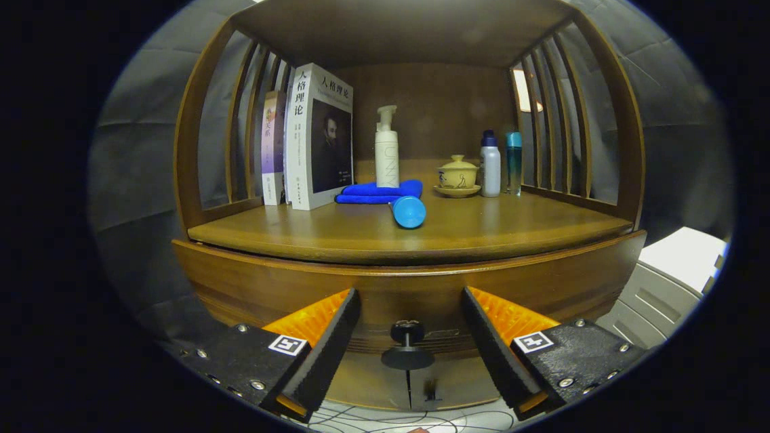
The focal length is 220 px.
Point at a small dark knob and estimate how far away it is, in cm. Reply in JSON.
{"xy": [407, 333], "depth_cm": 12.7}
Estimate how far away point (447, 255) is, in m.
0.16
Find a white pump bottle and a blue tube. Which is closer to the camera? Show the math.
White pump bottle: pixel (387, 147), depth ≈ 38.7 cm
Blue tube: pixel (408, 211), depth ≈ 22.1 cm
Comparison: 22.1 < 38.7
Closer: blue tube
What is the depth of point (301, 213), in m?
0.29
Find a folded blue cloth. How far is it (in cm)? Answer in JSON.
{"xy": [374, 192], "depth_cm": 36.1}
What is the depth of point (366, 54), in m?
0.40
